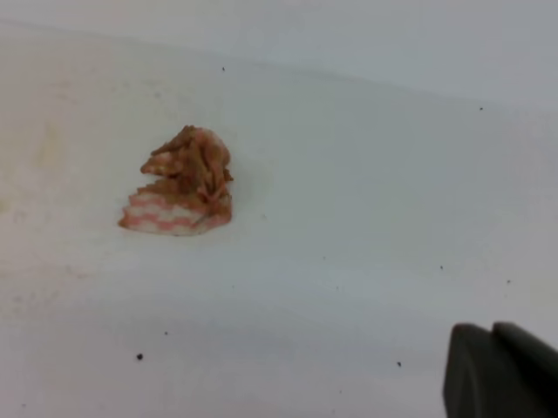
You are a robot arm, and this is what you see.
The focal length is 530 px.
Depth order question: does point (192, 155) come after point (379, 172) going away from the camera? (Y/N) N
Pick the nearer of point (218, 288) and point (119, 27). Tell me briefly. Comparing how far point (218, 288) and point (119, 27) are from the camera, the nearer is point (218, 288).
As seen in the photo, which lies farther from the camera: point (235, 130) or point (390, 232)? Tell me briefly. Of the pair point (235, 130) and point (390, 232), the one farther out is point (235, 130).
